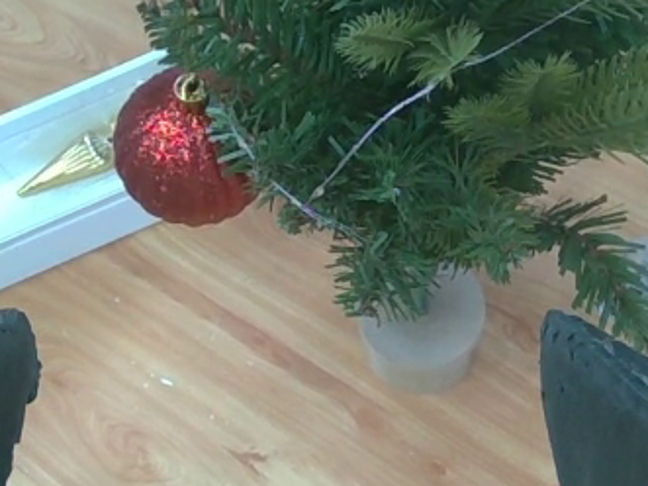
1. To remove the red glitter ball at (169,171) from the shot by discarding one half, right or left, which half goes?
left
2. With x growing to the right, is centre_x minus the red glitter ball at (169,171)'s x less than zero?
no
